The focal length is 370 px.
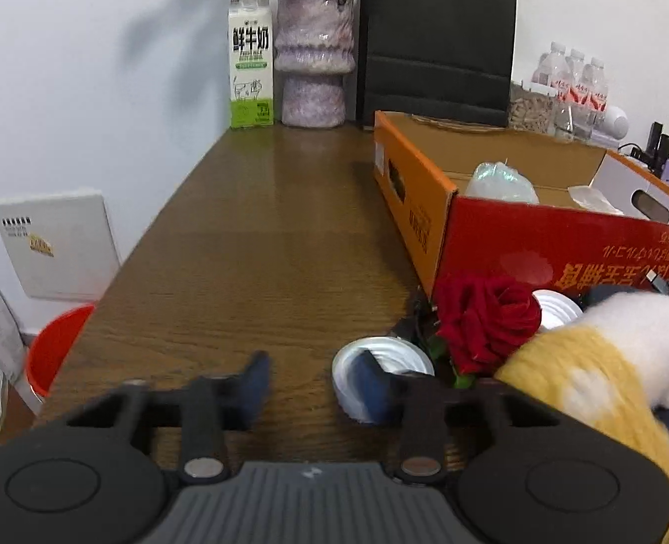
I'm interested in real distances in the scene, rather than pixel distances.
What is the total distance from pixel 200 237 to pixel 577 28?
867mm

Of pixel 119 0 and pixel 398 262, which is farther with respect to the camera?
pixel 119 0

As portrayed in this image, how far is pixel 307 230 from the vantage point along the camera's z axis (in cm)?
29.4

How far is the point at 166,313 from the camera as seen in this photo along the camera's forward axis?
20.6 cm

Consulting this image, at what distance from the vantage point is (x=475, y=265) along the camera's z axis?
0.659 feet

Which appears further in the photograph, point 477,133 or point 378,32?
point 378,32

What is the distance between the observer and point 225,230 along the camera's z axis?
0.946 feet

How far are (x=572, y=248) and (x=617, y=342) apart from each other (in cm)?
10.6

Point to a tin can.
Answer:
(385,361)

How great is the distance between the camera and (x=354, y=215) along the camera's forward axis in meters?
0.320

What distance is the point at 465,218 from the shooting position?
0.598 feet

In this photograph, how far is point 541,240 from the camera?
19.1cm

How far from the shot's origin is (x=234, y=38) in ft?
1.634

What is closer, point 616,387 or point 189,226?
point 616,387

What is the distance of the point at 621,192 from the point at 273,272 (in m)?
0.435

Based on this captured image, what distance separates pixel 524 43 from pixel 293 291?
736 mm

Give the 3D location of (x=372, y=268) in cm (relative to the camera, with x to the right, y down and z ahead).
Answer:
(2.6, -0.3, 25.4)

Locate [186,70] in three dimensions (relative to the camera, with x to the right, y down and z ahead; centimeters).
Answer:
(-28.6, -39.7, 61.0)
